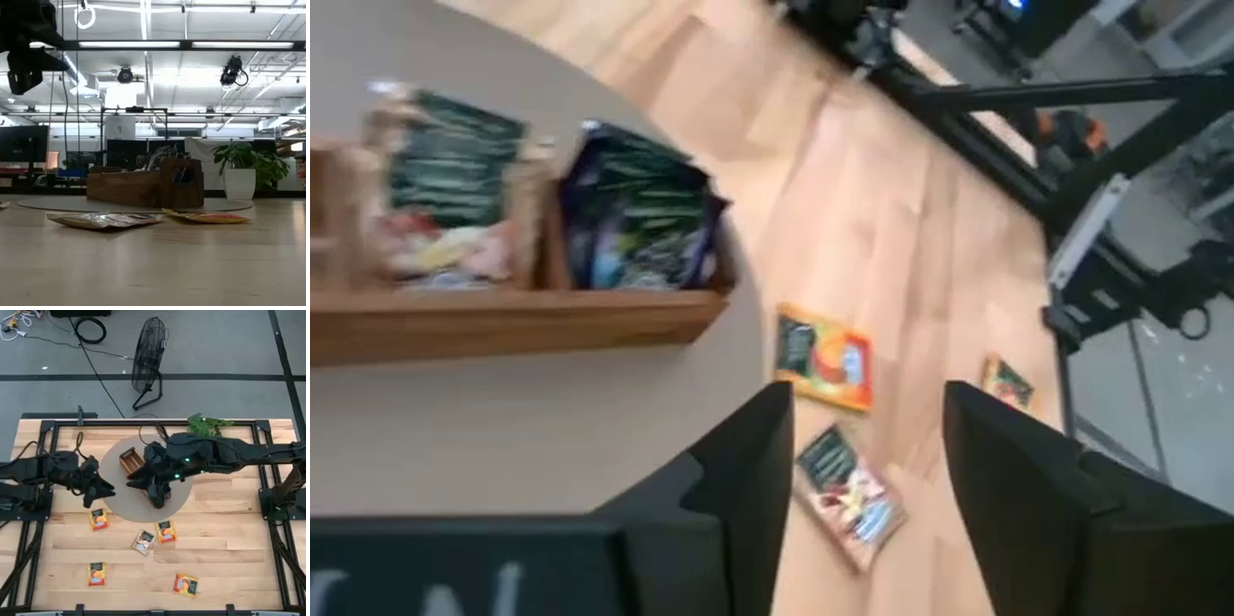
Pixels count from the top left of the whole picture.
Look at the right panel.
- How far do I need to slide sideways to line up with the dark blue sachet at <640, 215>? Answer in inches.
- 3.9 inches to the left
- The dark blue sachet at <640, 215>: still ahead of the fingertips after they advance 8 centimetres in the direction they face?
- yes
